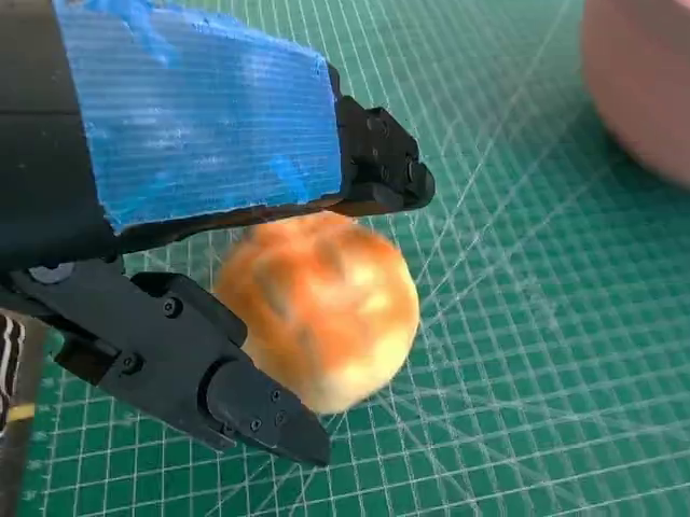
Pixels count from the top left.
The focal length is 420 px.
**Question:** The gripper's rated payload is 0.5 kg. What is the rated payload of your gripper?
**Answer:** My gripper's rated payload is 0.5 kg.

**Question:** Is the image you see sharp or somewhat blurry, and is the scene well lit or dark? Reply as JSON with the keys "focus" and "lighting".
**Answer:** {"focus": "somewhat blurry", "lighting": "well lit"}

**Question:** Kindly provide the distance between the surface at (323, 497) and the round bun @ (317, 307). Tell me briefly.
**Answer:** The distance from the surface at (323, 497) to the round bun @ (317, 307) is 7.4 cm.

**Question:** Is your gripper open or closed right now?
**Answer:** It is open.

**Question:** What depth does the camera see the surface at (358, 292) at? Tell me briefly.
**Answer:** The distance from the camera to the surface at (358, 292) is 12.0 cm.

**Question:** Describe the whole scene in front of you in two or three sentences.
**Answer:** A round, orange-brown and pale yellow object that looks like a bun sits on a green mat marked with white grid lines. My black gripper, with blue tape on it, reaches in from the left. Part of a pink, rounded object that looks like a bowl is visible at the top right.

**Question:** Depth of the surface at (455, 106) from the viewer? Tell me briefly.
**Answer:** Looking through the camera, the surface at (455, 106) is about 24.8 cm away.

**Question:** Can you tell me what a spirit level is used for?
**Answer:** A spirit level is used to check whether a surface is perfectly horizontal or vertical.

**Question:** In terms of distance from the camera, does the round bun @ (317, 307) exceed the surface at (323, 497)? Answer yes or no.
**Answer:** No.

